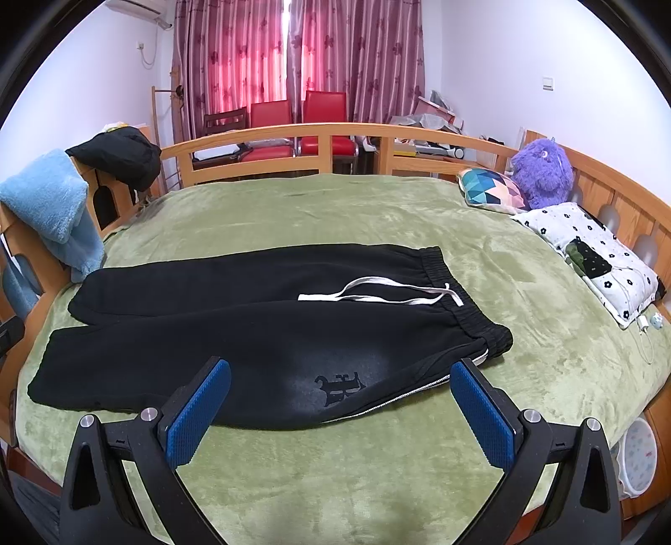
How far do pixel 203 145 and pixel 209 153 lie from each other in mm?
904

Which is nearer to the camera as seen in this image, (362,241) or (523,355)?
(523,355)

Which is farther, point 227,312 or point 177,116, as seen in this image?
point 177,116

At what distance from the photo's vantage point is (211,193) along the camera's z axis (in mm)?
921

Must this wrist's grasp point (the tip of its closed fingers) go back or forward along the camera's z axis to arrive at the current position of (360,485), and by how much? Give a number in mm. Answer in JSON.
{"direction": "forward", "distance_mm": 97}

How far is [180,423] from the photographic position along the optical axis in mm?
64

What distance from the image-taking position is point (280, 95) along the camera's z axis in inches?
70.17

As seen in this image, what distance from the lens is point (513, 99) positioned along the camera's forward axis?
1043mm

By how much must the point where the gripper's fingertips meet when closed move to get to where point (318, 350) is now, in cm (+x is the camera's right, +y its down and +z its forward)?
(-3.4, 5.5, 23.2)

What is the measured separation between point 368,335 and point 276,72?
2392mm

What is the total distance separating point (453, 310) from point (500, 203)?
2.446 feet

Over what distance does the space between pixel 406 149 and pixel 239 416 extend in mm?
1833

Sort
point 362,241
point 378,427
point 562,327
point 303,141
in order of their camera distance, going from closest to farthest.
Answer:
point 378,427, point 562,327, point 362,241, point 303,141

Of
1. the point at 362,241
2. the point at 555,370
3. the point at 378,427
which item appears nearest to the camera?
the point at 378,427

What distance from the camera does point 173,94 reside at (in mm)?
1583

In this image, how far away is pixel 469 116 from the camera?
1.580 metres

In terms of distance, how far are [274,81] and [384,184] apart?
5.679ft

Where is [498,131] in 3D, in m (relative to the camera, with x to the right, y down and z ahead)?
(1.067, -1.045, 1.286)

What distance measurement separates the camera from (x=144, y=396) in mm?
263

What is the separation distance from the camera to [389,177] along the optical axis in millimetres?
1039

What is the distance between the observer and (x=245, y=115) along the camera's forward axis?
180.5 centimetres

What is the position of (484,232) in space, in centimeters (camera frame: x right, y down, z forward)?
(45.6, -17.2, 72.7)

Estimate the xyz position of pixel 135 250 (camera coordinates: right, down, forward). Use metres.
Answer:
(-0.656, -0.113, 0.627)

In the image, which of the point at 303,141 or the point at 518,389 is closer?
the point at 518,389

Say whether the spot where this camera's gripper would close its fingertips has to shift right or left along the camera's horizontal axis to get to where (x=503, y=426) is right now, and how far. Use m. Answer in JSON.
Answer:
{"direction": "right", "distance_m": 0.052}

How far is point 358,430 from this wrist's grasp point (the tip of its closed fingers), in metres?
0.210

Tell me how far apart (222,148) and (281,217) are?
1.397 m
